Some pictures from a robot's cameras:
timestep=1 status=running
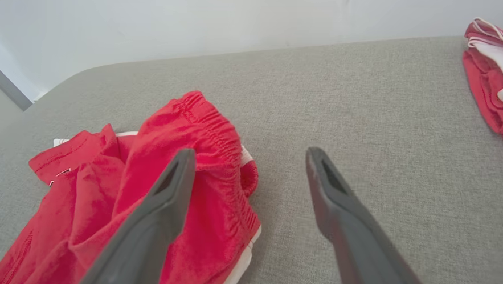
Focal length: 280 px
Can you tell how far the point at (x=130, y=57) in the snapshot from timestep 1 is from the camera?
0.728 m
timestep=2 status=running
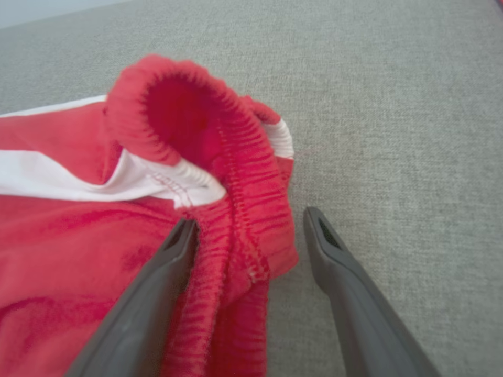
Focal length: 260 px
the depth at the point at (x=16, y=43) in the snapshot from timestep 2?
0.180 m
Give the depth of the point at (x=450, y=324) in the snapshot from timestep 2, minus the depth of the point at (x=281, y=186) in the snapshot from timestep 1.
-0.142 m
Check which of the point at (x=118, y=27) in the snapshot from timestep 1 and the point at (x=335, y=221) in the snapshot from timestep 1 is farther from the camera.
the point at (x=118, y=27) in the snapshot from timestep 1
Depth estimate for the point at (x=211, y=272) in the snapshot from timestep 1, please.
0.140 m
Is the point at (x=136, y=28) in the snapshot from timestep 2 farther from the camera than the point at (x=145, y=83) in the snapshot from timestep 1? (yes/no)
no
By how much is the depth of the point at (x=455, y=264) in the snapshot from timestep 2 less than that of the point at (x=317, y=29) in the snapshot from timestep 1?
0.416 m
